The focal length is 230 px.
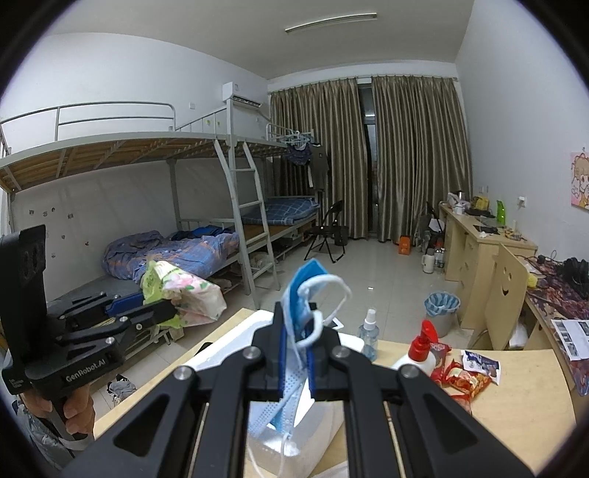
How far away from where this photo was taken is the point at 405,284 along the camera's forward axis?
213.8 centimetres

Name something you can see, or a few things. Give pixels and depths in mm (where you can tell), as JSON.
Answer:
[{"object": "clear spray bottle", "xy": [369, 332]}, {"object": "blue face mask", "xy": [305, 290], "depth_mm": 99}, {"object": "wooden table", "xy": [515, 396]}]

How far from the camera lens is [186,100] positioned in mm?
2145

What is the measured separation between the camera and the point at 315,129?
3.359m

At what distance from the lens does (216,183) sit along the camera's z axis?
2855 mm

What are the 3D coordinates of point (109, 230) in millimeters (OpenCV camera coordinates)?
(-1774, -190, 1621)

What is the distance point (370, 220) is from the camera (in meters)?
3.694

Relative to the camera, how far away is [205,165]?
8.712 ft

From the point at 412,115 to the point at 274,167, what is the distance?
2.587 metres

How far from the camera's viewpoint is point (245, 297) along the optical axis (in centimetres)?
209.8

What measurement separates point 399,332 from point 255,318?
4.907ft

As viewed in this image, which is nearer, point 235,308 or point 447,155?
point 235,308

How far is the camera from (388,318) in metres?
1.651

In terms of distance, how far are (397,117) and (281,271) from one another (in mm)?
2822

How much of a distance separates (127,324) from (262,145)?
2543 millimetres

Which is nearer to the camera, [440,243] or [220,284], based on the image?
[220,284]

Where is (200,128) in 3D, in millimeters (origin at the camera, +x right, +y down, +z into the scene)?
(-1211, -1570, 2406)

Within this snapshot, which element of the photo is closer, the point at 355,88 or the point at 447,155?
the point at 447,155
